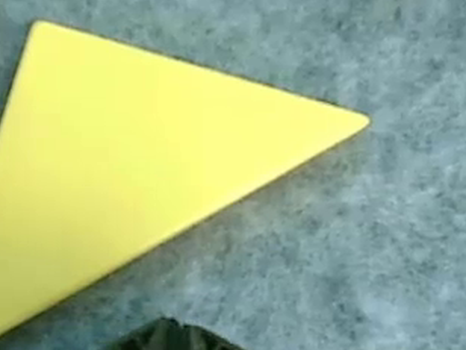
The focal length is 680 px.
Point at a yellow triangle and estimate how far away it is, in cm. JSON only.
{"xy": [123, 143], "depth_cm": 12.7}
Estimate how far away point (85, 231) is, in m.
0.125
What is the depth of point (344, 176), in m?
0.142
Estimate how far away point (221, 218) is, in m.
0.138
